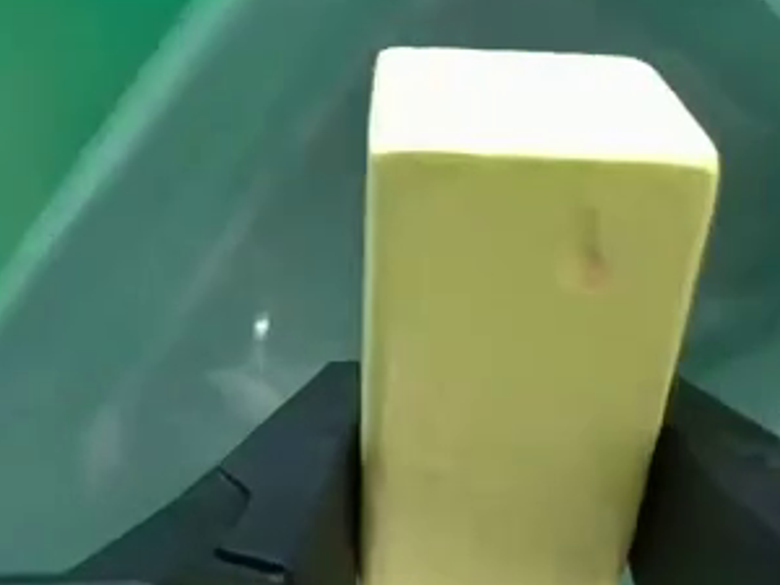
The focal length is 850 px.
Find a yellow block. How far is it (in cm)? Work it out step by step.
Pixel: (542, 178)
Edges: (366, 338), (678, 351)
Span in the image = sqrt((678 - 366)^2 + (351 - 338)^2) = 312 px
Physical span: about 2.9 cm
Depth = focal length * physical span / span in the image = 850 * 2.9 / 312 = 7.9 cm
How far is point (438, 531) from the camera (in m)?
0.087
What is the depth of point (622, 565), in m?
0.091
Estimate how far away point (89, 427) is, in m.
0.162
